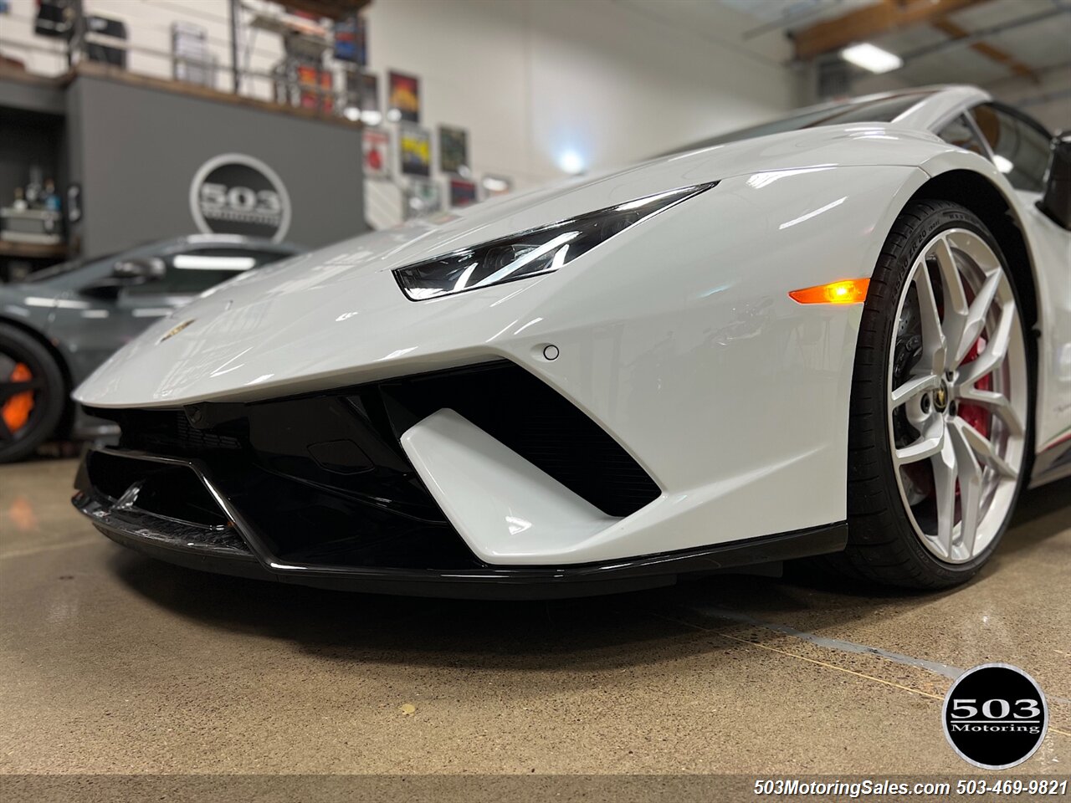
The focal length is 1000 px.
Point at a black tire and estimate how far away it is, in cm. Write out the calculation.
Location: (868, 419)
Opposite edges: (890, 582), (919, 201)
Apparent size = √((919 - 890)² + (582 - 201)²) = 382 px
Actual size ≈ 67.1 cm
Distance from the camera = focal length × actual size / apparent size = 1000 × 67.1 / 382 = 175.7 cm
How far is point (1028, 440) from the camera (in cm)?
217.2
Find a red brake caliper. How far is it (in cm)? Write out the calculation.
Location: (981, 385)
Opposite edges: (978, 339), (983, 437)
Apparent size = √((983 - 978)² + (437 - 339)²) = 98 px
Actual size ≈ 21.3 cm
Distance from the camera = focal length × actual size / apparent size = 1000 × 21.3 / 98 = 217.3 cm
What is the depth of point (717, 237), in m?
1.622
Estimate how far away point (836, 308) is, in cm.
167.9
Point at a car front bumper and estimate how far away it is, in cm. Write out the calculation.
Location: (409, 581)
Opposite edges: (77, 507), (837, 549)
Apparent size = √((837 - 77)² + (549 - 507)²) = 761 px
Actual size ≈ 121.6 cm
Distance from the camera = focal length × actual size / apparent size = 1000 × 121.6 / 761 = 159.8 cm
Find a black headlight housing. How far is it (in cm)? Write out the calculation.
Location: (532, 248)
Opposite edges: (404, 290), (715, 181)
Apparent size = √((715 - 404)² + (290 - 181)²) = 330 px
Actual size ≈ 53.6 cm
Distance from the camera = focal length × actual size / apparent size = 1000 × 53.6 / 330 = 162.4 cm
